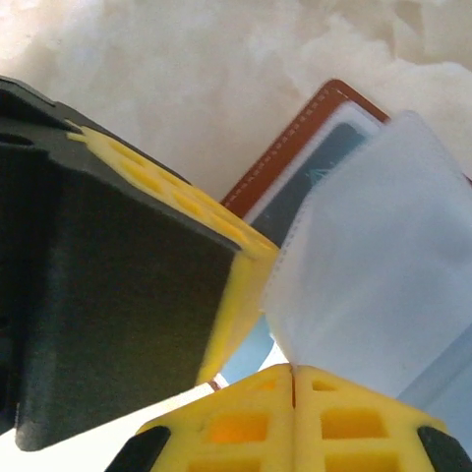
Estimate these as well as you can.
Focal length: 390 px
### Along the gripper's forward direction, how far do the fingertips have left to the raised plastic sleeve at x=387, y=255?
~3.6 cm

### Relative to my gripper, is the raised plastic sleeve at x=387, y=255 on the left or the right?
right

